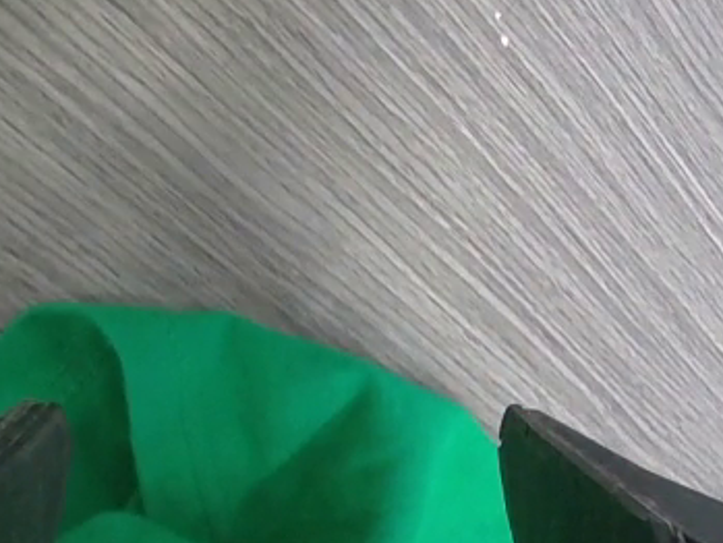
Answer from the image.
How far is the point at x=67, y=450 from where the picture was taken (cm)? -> 14.6 cm
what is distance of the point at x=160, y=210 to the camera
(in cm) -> 16.8 cm
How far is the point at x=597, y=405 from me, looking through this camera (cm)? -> 24.0 cm
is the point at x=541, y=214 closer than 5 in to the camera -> No
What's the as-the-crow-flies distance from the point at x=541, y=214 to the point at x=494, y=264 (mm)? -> 21 mm
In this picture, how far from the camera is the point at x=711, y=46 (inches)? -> 10.0 in
